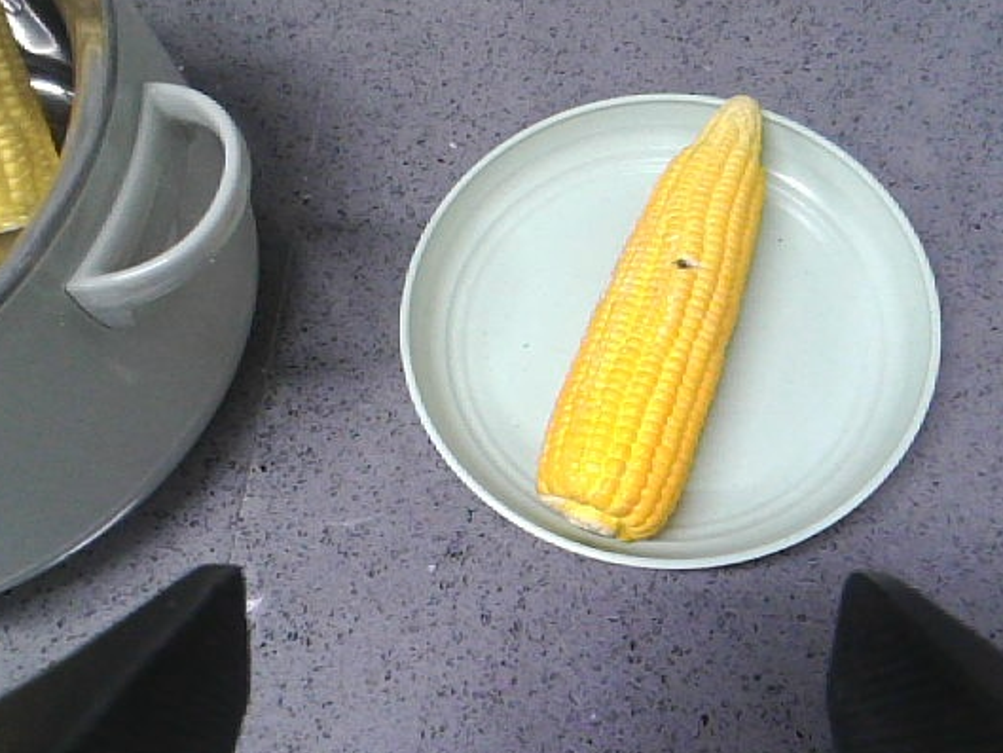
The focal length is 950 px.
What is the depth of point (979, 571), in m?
0.333
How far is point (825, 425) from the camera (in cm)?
34.6
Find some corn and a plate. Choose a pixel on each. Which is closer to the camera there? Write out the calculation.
Corn: at (636, 395), depth ≈ 31.2 cm
Plate: at (821, 403), depth ≈ 35.0 cm
Comparison: 31.2 < 35.0
Closer: corn
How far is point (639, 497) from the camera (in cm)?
30.6
